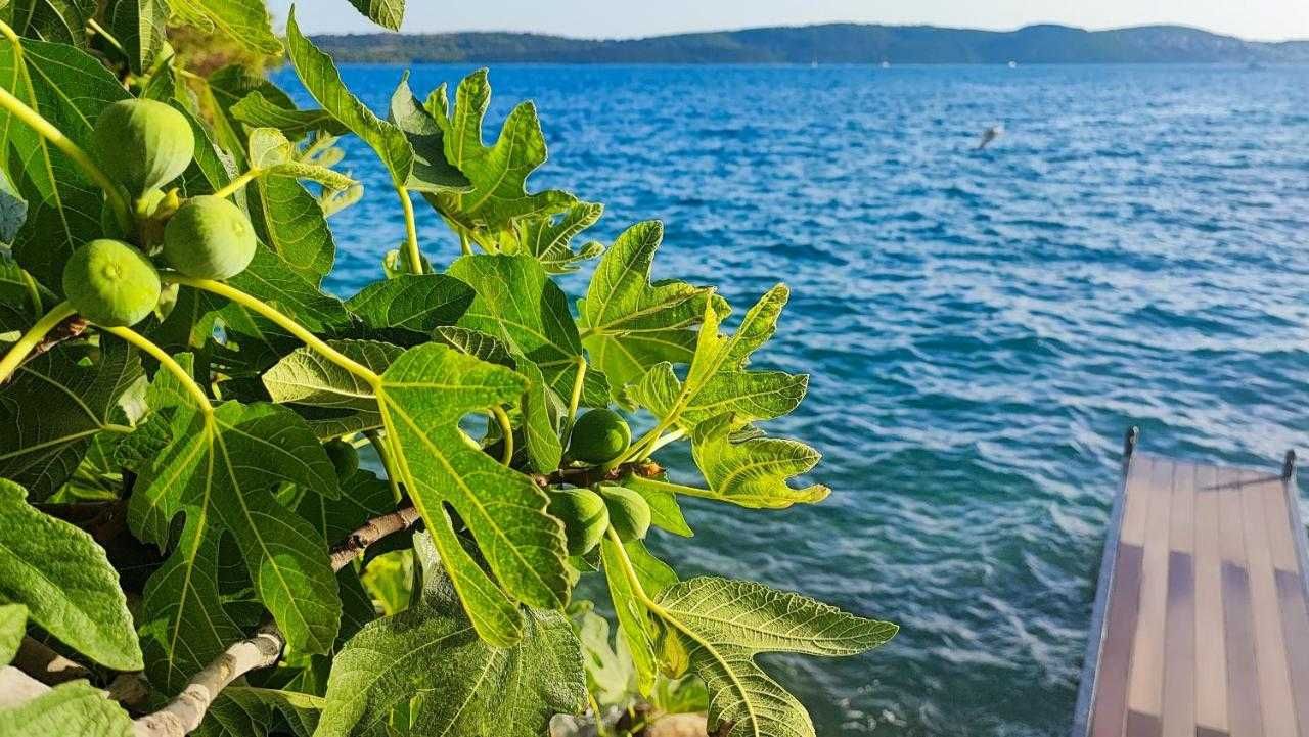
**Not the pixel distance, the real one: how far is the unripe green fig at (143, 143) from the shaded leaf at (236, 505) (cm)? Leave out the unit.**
17.2

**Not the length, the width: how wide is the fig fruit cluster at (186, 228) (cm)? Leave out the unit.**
8.3

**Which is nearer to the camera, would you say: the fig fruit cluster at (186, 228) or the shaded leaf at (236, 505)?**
fig fruit cluster

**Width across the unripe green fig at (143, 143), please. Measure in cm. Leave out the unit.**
4.0

